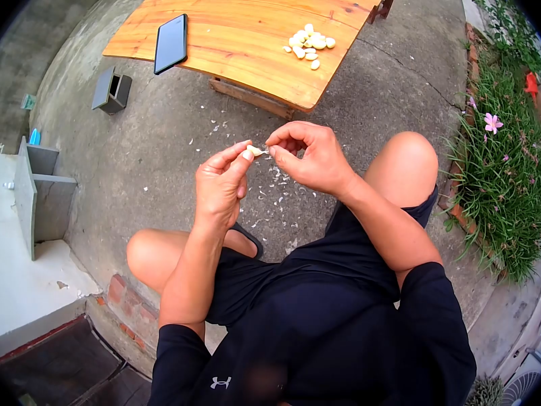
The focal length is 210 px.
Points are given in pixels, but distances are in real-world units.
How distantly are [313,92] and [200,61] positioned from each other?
8.25 inches

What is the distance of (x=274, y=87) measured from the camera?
0.28 meters

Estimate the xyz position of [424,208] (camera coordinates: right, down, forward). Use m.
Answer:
(0.289, 0.008, 0.312)

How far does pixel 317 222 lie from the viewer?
0.79 meters

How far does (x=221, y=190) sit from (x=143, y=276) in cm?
25.7

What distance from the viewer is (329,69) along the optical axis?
10.39 inches

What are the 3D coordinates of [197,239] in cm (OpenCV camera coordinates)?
(-11.2, 5.6, 30.2)

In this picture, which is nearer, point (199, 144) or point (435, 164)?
point (435, 164)

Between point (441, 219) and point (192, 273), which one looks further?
point (441, 219)

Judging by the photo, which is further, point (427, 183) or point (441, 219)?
point (441, 219)

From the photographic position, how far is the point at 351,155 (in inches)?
29.86

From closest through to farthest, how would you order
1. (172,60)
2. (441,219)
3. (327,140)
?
(327,140), (172,60), (441,219)

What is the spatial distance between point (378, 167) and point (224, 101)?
0.72 metres

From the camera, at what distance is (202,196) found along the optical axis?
0.29 meters

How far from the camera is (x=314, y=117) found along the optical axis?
778 millimetres

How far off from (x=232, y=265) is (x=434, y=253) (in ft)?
1.37

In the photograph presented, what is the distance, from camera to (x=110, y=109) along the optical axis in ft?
2.71

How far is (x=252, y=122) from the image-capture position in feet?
2.64

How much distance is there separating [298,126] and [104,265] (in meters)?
1.29

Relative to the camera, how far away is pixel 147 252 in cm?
35.0

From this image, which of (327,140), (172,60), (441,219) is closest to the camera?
(327,140)

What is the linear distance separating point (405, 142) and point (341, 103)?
1.750 ft

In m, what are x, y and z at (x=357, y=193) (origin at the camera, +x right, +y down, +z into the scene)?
(0.124, -0.014, 0.278)
